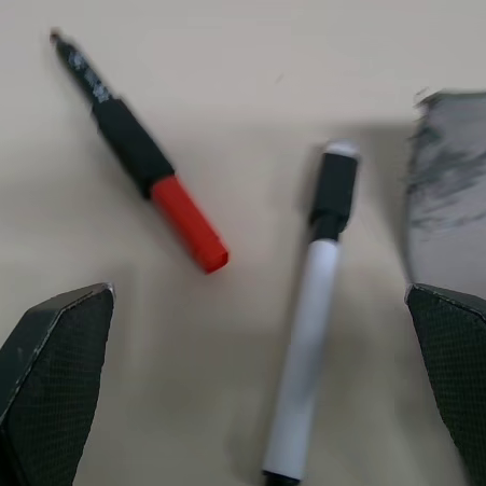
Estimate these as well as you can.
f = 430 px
**Question:** Quick check: is the black cap at pixel (334, 192) more than 25mm wide? Return a boolean.
**Answer:** False

**Question:** With the black cap at pixel (334, 192) as the goal, is the required motion of the red cap at pixel (190, 224) to the left or to the right in the image?
**Answer:** Right

